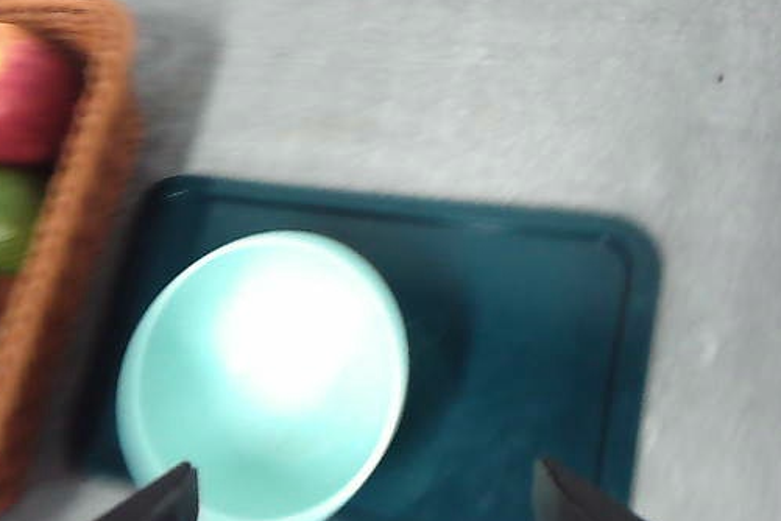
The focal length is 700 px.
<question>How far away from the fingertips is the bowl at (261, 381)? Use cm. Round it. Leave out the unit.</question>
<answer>22</answer>
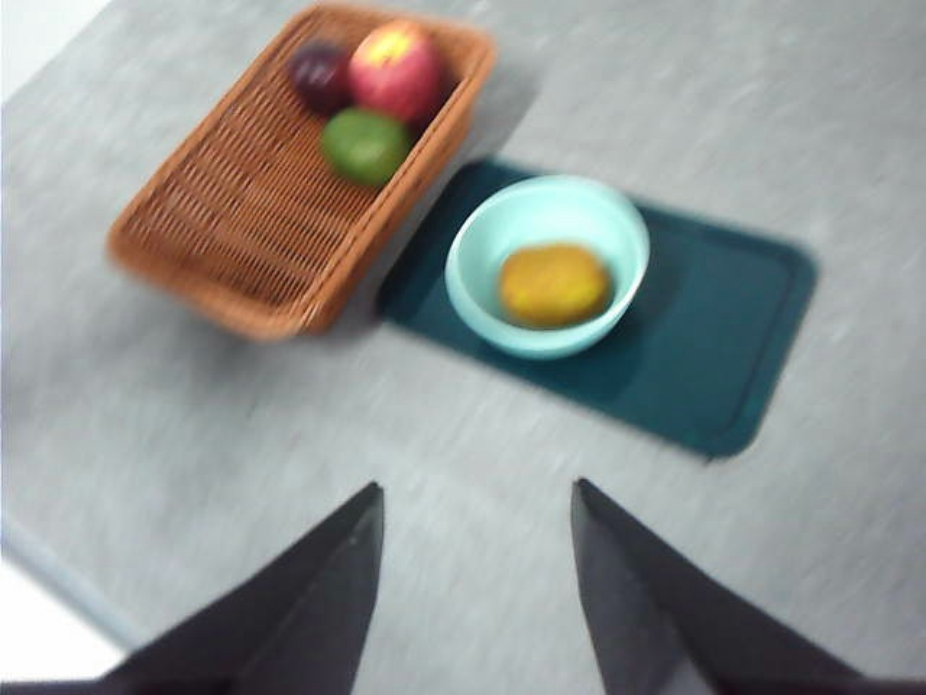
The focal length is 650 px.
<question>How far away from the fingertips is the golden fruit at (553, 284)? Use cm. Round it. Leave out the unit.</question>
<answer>29</answer>
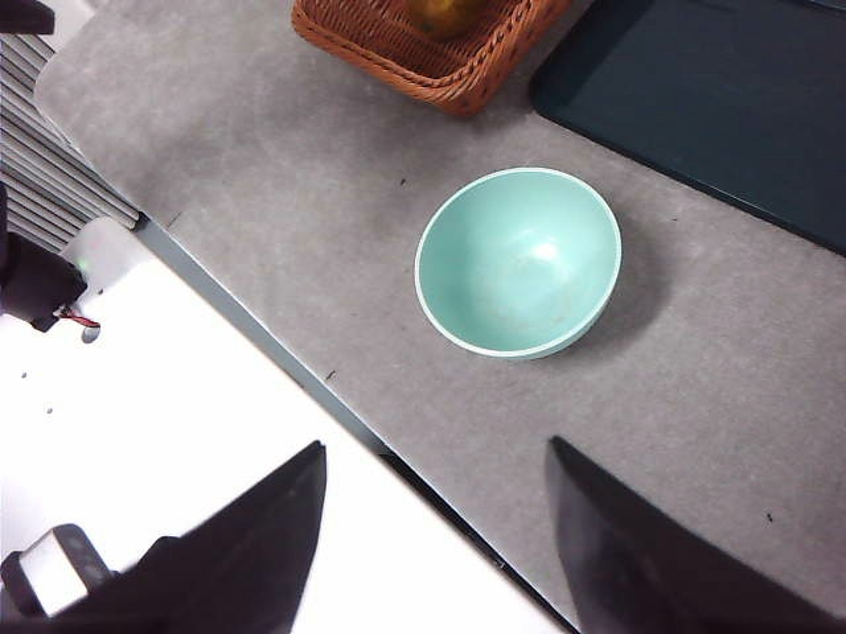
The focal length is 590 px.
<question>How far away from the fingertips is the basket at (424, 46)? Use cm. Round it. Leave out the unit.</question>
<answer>44</answer>
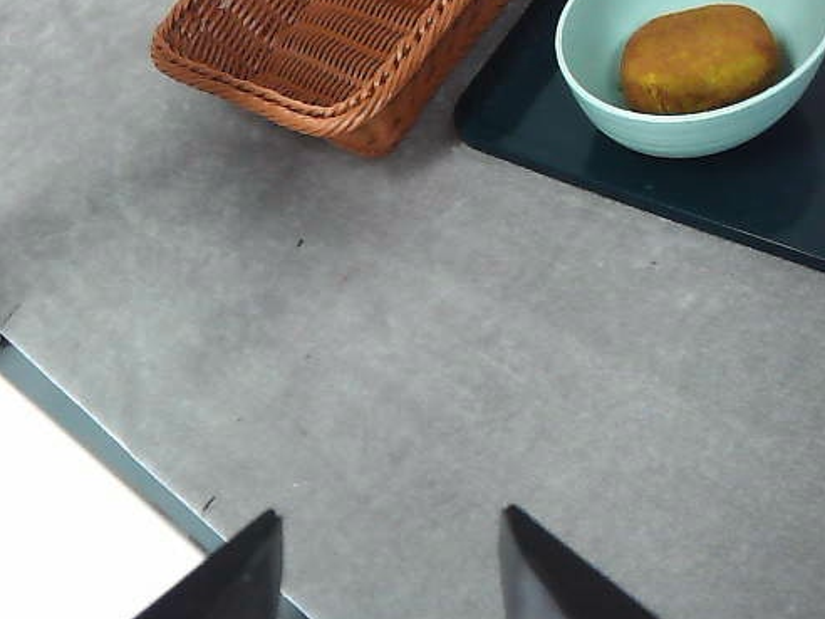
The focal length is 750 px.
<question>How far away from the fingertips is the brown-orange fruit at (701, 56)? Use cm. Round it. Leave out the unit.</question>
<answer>31</answer>
